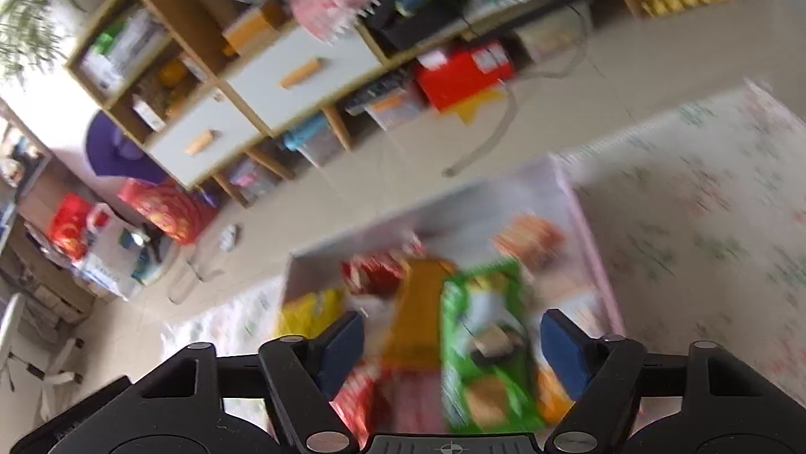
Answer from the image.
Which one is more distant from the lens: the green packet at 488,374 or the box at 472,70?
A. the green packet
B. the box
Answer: B
